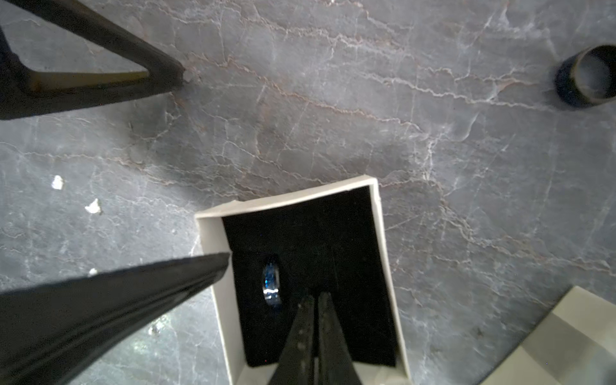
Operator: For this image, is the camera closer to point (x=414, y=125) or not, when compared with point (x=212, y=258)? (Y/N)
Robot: N
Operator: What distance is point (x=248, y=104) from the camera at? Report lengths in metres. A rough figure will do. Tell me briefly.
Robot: Roughly 0.12 metres.
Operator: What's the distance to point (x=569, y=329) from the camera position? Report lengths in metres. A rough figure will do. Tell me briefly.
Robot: Point (x=569, y=329) sits about 0.09 metres away.
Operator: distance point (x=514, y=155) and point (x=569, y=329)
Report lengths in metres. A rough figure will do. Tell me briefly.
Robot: roughly 0.07 metres
